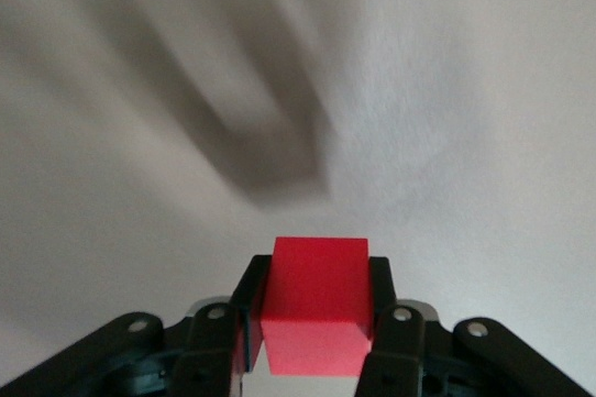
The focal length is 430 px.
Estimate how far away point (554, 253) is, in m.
0.260
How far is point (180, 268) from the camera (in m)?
0.221
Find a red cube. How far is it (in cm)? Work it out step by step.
Position in the image: (317, 306)
Edge pixels: (315, 375), (318, 238)
Apparent size = √((318 − 315)² + (375 − 238)²) = 137 px
Physical size ≈ 4.7 cm
Distance from the camera = focal length × physical size ÷ apparent size = 430 × 4.7 ÷ 137 = 14.8 cm
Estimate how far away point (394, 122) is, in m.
0.188
